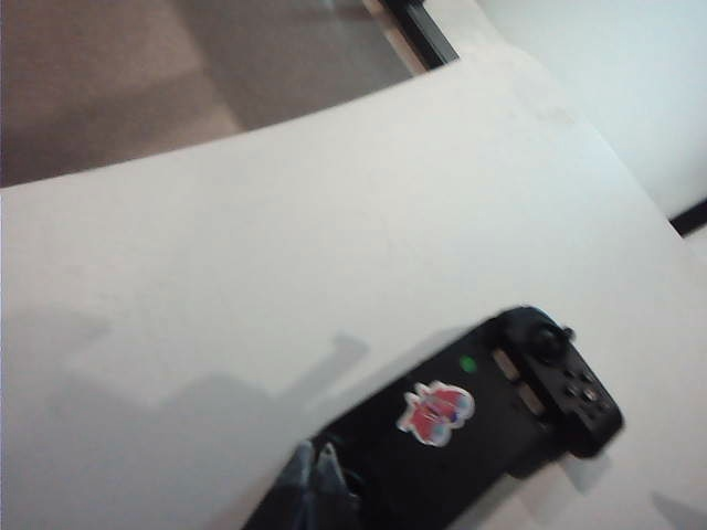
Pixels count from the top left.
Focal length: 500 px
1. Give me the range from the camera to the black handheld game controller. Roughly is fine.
13 inches
